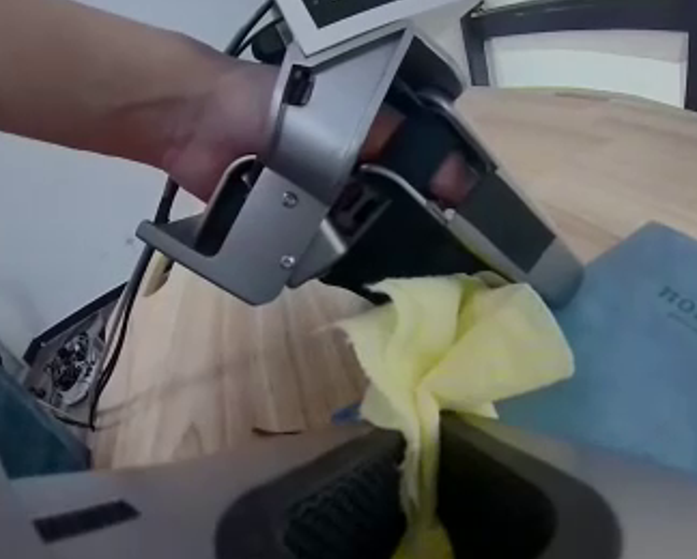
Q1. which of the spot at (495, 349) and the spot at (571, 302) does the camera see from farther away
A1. The spot at (571, 302), by depth.

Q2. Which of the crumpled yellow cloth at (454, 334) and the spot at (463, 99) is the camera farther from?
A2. The spot at (463, 99) is farther.

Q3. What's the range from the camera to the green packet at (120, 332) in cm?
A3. This image doesn't seem to have a green packet in it.

